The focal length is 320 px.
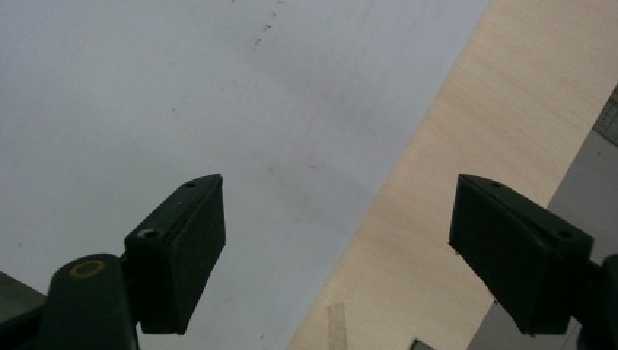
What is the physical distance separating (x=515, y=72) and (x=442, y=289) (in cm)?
16.5

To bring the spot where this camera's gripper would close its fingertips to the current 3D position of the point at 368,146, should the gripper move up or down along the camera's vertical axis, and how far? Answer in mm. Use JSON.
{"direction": "up", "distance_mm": 25}

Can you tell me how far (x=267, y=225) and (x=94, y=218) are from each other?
0.109 meters

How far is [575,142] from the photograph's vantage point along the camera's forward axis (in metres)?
0.229

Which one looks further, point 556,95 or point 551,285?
point 556,95

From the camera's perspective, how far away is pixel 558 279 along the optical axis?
6.5 cm

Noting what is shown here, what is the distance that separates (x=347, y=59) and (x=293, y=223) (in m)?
0.111

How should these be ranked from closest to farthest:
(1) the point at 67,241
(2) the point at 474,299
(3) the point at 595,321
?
(3) the point at 595,321 → (1) the point at 67,241 → (2) the point at 474,299

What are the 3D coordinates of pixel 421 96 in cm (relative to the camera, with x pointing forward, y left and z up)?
(20.5, -7.4, 5.0)

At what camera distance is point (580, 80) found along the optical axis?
0.229m

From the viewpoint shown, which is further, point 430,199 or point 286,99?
point 430,199

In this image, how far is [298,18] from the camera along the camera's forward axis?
0.202 metres

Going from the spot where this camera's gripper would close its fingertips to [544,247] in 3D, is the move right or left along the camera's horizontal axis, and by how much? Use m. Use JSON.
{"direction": "right", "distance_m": 0.039}

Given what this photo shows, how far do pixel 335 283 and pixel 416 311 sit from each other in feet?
0.199

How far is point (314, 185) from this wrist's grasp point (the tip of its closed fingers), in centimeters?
9.0

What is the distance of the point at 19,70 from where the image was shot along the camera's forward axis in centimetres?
19.6

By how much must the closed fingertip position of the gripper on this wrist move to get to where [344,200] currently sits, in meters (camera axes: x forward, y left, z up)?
(0.091, -0.014, -0.010)

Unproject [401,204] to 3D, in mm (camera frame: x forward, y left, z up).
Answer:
(223, -66, -21)

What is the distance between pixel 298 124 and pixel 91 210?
0.141 m

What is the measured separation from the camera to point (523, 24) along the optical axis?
22.7 centimetres

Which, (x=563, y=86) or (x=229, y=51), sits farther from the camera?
(x=563, y=86)

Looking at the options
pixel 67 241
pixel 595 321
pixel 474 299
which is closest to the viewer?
pixel 595 321

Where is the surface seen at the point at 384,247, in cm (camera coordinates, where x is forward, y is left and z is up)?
(22.2, -5.3, -5.1)

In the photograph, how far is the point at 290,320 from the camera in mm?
202

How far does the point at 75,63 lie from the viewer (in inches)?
7.77

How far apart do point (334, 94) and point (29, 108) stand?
19.1 cm

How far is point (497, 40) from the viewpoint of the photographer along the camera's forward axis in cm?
22.7
